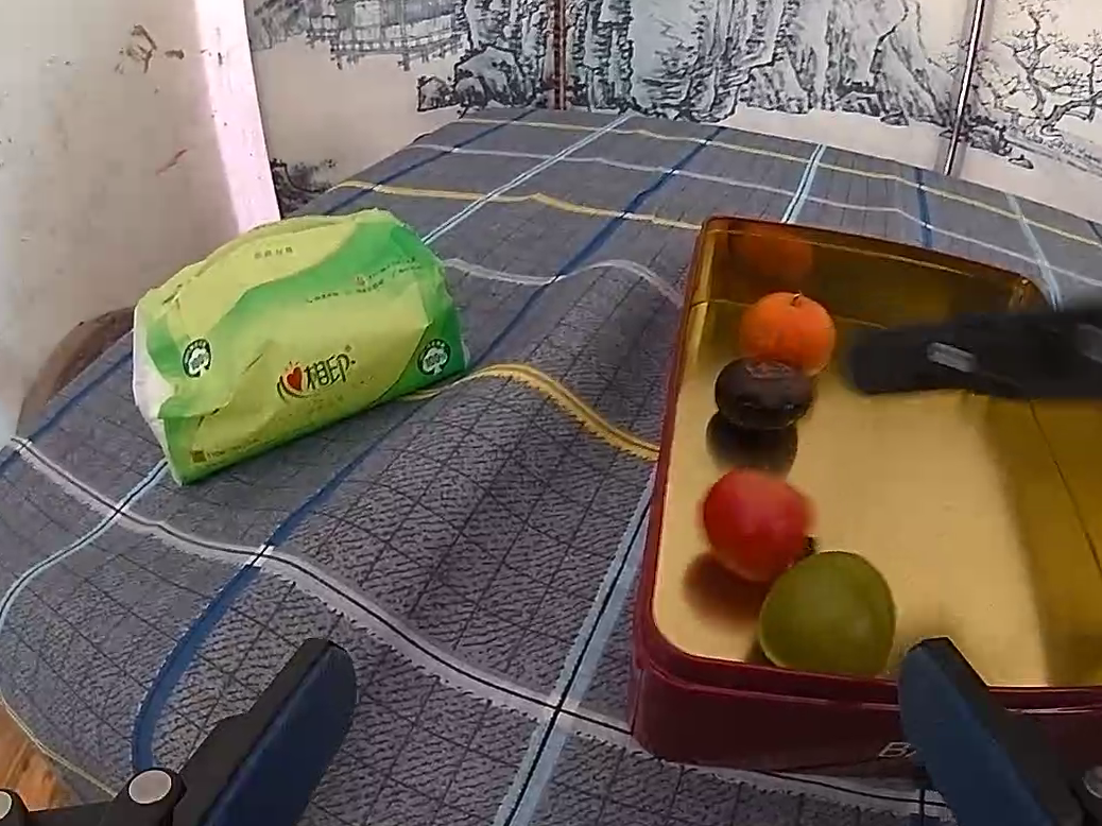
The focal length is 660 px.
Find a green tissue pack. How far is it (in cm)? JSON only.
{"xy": [299, 341], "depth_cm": 21.7}
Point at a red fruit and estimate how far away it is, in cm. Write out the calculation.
Pixel: (756, 523)
Opposite edges: (725, 568), (784, 480)
Size in the image = √((784 − 725)² + (568 − 480)²) = 106 px
True size ≈ 3.3 cm
Depth = focal length × true size / size in the image = 660 × 3.3 / 106 = 20.5 cm
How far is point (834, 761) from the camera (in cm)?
14.6
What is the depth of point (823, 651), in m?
0.155
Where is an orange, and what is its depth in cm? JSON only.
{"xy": [788, 330], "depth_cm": 26.0}
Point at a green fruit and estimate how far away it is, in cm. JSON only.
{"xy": [827, 614], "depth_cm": 15.7}
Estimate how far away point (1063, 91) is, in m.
0.563
